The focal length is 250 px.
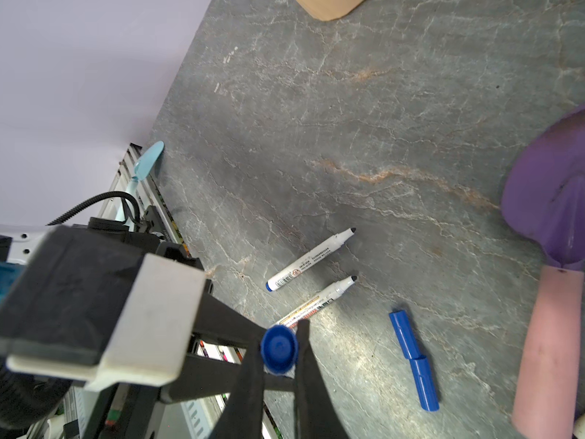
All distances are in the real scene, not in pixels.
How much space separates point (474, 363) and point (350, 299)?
0.10 metres

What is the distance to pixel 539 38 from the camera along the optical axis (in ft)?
0.66

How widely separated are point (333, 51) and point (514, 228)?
0.26 meters

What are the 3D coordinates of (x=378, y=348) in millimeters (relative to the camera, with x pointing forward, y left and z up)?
(234, -78, -110)

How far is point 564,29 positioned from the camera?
193 millimetres

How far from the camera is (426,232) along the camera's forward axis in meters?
0.23

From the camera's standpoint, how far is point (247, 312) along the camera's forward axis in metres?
0.32

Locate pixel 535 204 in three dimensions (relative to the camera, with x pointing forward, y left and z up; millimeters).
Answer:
(176, -162, 10)

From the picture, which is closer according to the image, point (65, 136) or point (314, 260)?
point (314, 260)

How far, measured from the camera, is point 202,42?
1.555 feet

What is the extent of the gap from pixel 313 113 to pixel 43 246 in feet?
0.96

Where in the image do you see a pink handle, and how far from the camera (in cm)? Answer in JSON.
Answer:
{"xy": [552, 342], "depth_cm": 16.0}

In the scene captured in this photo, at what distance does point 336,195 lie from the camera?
0.28 m

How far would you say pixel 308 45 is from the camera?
0.32 meters

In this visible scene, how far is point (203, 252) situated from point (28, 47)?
1.524 feet

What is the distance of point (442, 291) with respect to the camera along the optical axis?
0.702ft

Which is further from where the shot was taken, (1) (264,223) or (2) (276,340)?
(1) (264,223)
